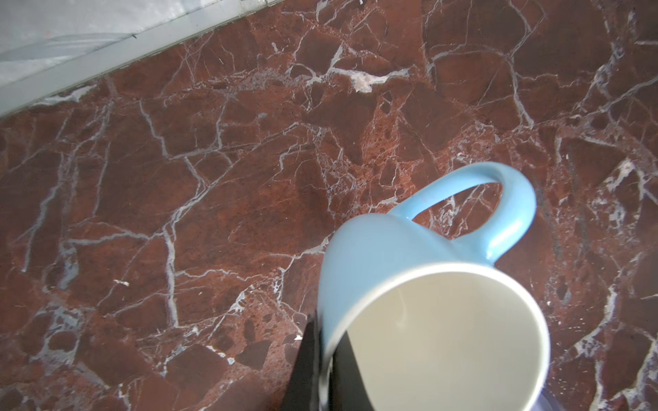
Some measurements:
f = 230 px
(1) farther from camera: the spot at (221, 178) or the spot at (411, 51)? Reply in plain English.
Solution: The spot at (411, 51) is further.
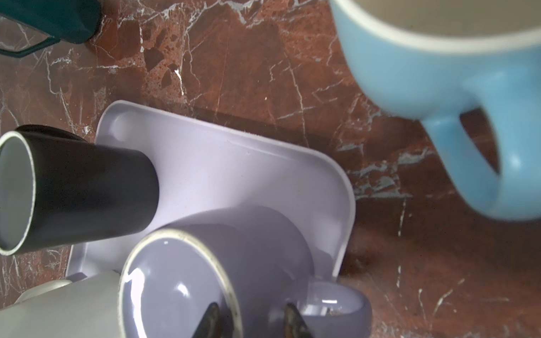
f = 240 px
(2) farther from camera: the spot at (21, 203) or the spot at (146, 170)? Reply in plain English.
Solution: The spot at (146, 170) is further.
